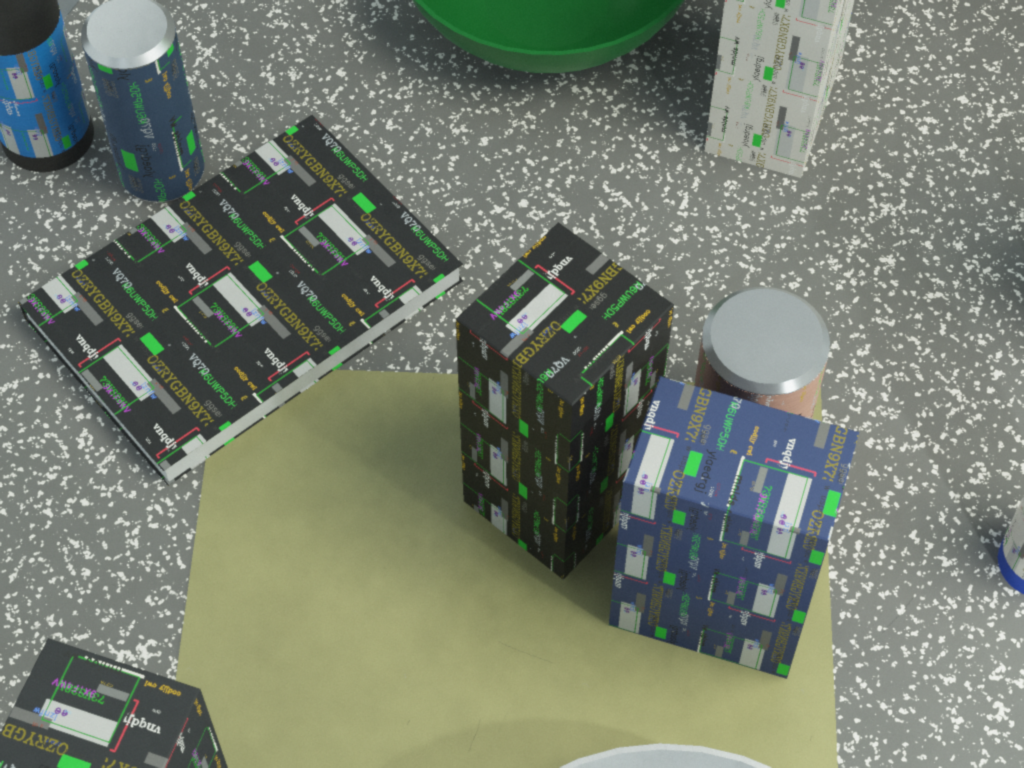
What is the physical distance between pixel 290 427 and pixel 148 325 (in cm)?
10.4

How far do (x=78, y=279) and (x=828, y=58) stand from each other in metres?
0.46

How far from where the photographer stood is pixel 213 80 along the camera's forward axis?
127.2 cm

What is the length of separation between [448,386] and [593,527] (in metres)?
0.14

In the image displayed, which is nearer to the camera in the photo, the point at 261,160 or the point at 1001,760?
the point at 1001,760

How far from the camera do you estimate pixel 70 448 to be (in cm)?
113.4

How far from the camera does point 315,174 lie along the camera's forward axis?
121.1 cm

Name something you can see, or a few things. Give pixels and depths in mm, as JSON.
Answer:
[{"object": "box", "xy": [726, 524], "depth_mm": 937}]

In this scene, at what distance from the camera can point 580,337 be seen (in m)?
0.95

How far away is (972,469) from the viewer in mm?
1127

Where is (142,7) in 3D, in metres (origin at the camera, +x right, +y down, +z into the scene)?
(-0.209, -0.213, 1.127)

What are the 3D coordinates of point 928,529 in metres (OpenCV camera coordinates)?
(0.232, 0.081, 1.107)

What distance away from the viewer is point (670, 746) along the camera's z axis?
99.4 cm

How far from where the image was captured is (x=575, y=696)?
1056 mm

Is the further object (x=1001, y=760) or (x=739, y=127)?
(x=739, y=127)

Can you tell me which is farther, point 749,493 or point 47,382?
point 47,382

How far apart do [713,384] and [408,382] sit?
0.673 ft

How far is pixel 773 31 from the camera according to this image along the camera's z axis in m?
1.13
